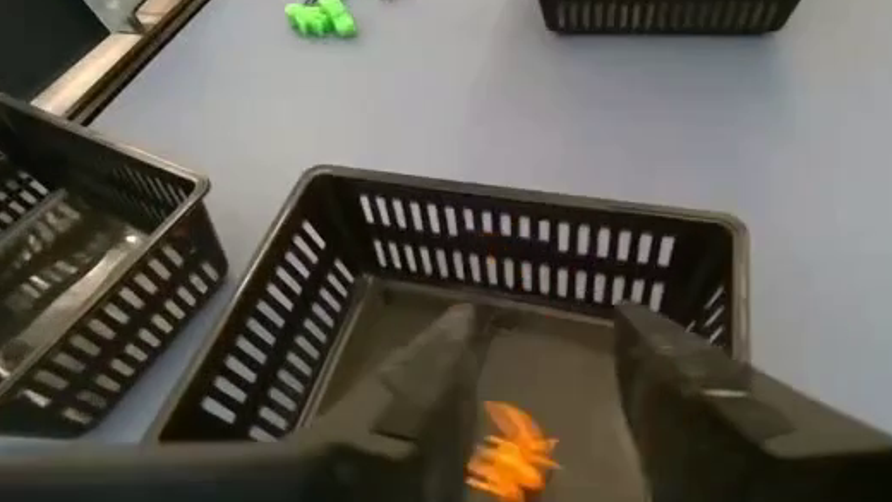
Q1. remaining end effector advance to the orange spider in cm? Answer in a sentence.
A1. Moving straight along its axis, the tool tip reaches the level of the orange spider after 4.9 centimetres.

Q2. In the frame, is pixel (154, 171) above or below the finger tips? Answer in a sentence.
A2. In the frame, pixel (154, 171) is above the finger tips.

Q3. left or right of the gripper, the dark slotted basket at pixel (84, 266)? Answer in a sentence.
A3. The lateral correction needed for the dark slotted basket at pixel (84, 266) is to the left.

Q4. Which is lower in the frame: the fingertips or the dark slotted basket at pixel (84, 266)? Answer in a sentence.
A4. In the frame, the fingertips appear lower than the dark slotted basket at pixel (84, 266).

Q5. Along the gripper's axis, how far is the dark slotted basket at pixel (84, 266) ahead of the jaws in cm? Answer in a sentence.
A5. To be level with the dark slotted basket at pixel (84, 266), the gripper must still advance 14.9 centimetres.

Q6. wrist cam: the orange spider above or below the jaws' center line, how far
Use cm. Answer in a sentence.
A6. To bring the jaws onto the orange spider vertically in the wrist view, the gripper should travel 7.5 centimetres down.

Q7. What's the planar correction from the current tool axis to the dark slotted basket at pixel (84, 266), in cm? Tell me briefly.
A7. Move 20.5 centimetres left and 4.8 centimetres down.

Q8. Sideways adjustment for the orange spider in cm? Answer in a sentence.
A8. The lateral move that lines the hand up with the orange spider is 0.3 centimetres left.

